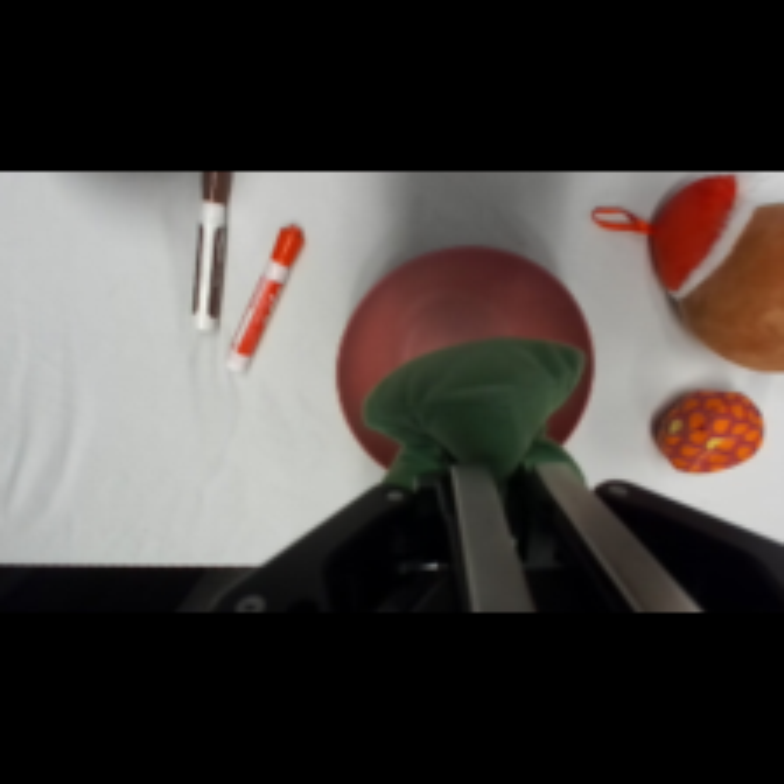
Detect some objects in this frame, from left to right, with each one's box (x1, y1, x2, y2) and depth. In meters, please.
brown marker: [192, 172, 234, 332], 0.322 m
orange marker: [228, 228, 304, 371], 0.312 m
red bowl: [336, 248, 595, 469], 0.320 m
brown plush toy: [595, 172, 784, 371], 0.267 m
orange patterned ball: [654, 392, 763, 472], 0.316 m

